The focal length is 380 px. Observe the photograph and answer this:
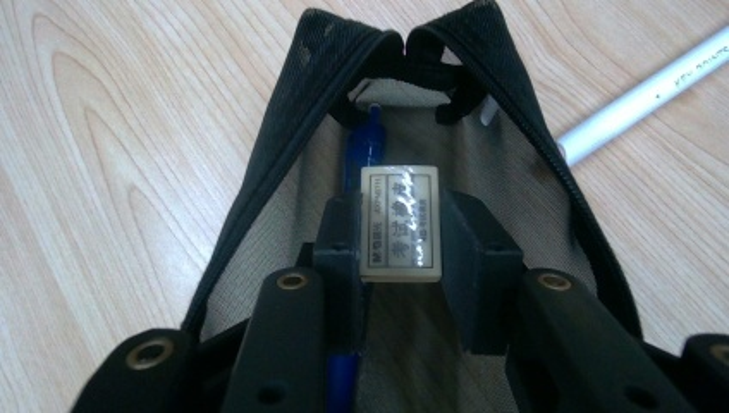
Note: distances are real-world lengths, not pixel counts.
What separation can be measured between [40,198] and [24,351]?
0.067m

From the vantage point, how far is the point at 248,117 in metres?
0.173

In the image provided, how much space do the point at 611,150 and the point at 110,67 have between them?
238 millimetres

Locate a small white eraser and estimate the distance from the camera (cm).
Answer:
(399, 226), 10.2 cm

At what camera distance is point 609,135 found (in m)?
0.152

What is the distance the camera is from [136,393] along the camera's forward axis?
0.163 ft

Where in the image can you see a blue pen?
(361,164)

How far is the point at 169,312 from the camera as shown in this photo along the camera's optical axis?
15.5 cm

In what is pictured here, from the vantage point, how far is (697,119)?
159mm

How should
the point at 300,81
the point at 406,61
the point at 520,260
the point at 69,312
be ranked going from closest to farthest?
the point at 520,260
the point at 300,81
the point at 406,61
the point at 69,312

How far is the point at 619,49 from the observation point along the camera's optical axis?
0.170 meters

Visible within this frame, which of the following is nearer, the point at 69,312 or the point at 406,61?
the point at 406,61

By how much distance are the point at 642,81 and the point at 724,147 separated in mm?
44

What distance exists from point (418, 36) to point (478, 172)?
2.58 inches

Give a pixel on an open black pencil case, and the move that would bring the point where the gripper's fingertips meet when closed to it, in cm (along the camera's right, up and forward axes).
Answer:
[284,145], offset (-2.8, 2.1, -2.1)

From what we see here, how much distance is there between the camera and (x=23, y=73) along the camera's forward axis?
0.617ft

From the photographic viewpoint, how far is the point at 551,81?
16.8 centimetres

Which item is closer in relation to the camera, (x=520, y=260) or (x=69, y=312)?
(x=520, y=260)

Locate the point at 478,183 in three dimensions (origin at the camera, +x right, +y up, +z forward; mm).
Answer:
(49, 10, 159)

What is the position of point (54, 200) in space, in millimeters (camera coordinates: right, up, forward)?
(-142, 3, 170)
